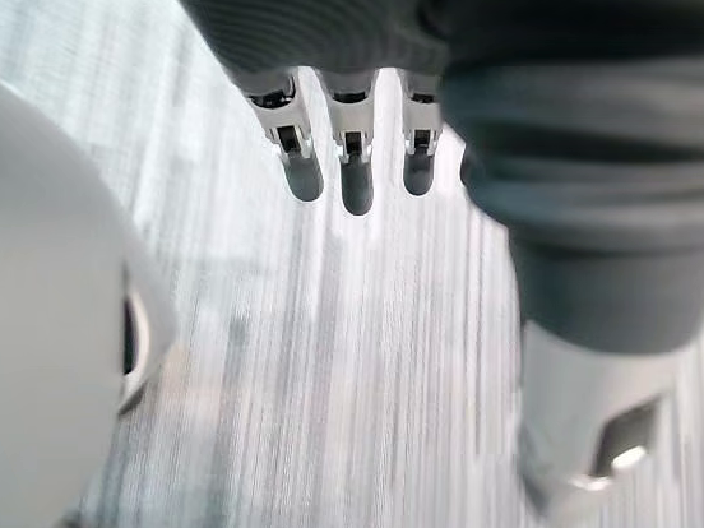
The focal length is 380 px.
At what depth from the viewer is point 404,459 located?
573 millimetres

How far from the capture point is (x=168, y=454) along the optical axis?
1.535ft

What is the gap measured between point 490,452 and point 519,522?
0.13 m

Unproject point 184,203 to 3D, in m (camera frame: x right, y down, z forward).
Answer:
(-0.213, -0.078, 0.506)

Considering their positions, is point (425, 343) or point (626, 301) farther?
point (425, 343)

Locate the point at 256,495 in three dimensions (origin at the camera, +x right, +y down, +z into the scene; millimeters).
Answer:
(-118, 291, 496)

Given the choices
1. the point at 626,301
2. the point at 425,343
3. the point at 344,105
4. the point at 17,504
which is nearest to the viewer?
the point at 626,301

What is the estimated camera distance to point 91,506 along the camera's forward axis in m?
0.43

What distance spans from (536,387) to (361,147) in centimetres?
9.4

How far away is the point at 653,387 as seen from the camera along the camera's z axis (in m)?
0.07

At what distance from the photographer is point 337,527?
1.721ft

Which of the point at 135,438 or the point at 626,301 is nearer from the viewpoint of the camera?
the point at 626,301

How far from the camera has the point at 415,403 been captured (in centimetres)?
59.2

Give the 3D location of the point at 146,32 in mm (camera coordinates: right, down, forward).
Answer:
(-267, -302, 517)

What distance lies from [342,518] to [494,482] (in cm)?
26.4

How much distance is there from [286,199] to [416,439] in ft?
1.34

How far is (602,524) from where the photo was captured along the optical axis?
2.287ft

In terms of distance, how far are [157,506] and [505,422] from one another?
524 millimetres

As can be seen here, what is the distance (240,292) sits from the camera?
20.48 inches

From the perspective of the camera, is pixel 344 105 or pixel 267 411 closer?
pixel 344 105

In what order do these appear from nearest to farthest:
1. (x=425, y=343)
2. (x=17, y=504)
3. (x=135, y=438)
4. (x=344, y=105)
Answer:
(x=344, y=105), (x=17, y=504), (x=135, y=438), (x=425, y=343)

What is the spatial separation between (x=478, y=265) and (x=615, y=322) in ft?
2.13

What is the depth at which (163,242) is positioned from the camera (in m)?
0.49
